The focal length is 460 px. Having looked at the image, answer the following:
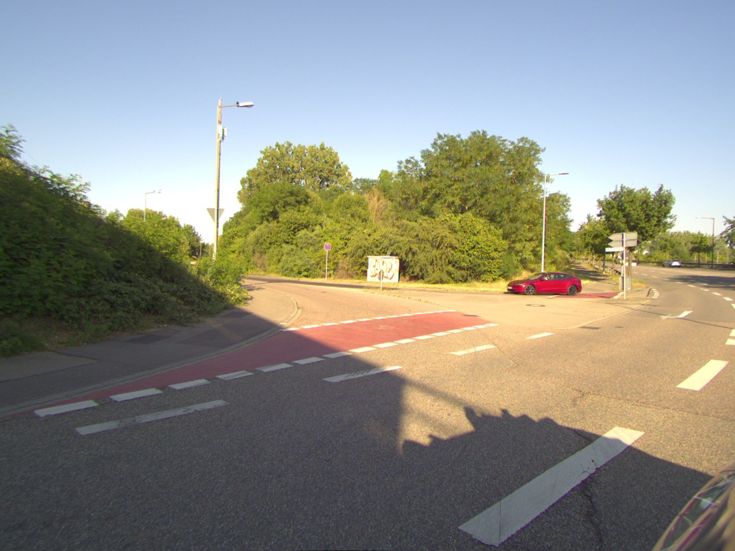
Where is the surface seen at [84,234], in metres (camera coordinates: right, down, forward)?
(-5.94, -0.82, 9.26)

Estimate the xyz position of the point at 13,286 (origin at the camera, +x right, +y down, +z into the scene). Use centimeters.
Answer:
(-587, 18, 725)

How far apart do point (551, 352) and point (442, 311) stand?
691 cm

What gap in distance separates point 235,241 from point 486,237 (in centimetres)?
3551

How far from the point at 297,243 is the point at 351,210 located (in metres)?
6.29

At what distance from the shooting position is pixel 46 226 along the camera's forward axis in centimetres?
882

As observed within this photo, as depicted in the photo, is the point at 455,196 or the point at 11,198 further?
the point at 455,196

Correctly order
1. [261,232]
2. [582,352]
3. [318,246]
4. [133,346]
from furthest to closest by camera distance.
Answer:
[261,232] → [318,246] → [582,352] → [133,346]

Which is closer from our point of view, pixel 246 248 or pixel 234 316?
pixel 234 316

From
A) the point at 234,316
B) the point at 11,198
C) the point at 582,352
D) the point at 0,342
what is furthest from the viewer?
the point at 234,316

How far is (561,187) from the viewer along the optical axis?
4946 cm

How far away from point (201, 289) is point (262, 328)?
361 centimetres

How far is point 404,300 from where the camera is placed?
1967 cm

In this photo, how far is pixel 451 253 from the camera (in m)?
36.0

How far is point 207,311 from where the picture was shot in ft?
39.6

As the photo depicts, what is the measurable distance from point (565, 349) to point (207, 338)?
22.8 feet

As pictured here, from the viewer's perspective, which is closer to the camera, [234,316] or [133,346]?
[133,346]

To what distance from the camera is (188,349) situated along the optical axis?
7846 millimetres

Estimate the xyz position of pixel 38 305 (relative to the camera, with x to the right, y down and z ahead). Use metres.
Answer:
(-5.63, 0.50, 7.50)

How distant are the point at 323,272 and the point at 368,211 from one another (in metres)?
8.87

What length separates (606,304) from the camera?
19785 mm

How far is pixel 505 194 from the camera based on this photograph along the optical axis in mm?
40420

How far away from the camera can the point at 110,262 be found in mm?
11039
